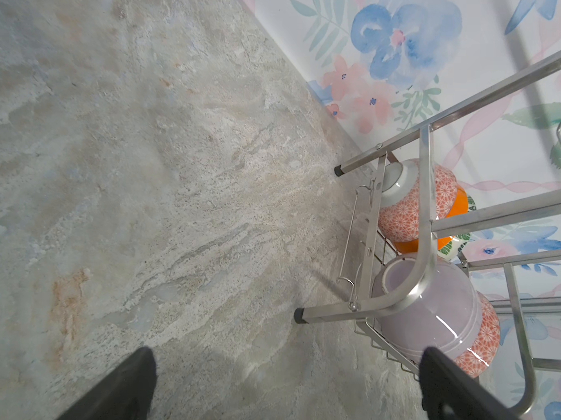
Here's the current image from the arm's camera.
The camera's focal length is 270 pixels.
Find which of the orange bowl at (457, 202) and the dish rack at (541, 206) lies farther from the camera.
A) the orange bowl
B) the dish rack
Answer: A
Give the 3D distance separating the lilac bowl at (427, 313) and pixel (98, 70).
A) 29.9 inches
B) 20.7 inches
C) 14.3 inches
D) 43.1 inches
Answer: C
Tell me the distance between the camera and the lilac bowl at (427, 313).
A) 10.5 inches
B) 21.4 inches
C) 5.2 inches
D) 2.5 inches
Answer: A
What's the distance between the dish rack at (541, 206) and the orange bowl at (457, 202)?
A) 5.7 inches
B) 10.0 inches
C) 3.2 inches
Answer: A
